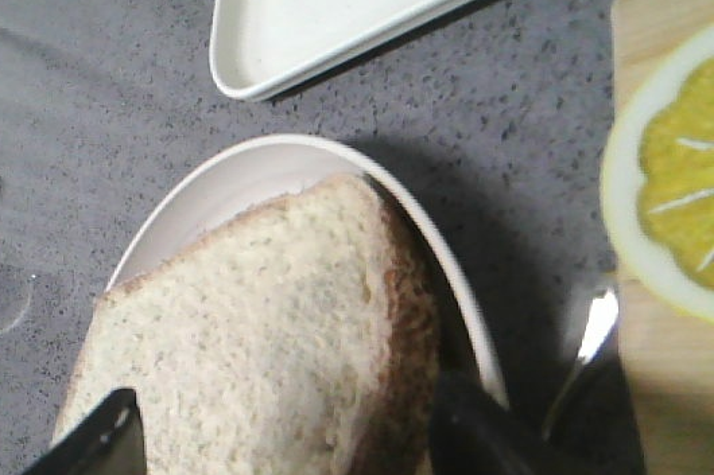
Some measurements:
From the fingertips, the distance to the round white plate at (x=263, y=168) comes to 11.7 centimetres.
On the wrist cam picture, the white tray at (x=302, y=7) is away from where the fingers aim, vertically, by 6.8 centimetres up.
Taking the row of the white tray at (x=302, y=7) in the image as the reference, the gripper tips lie below it.
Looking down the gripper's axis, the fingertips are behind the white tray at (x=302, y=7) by 17.9 centimetres.
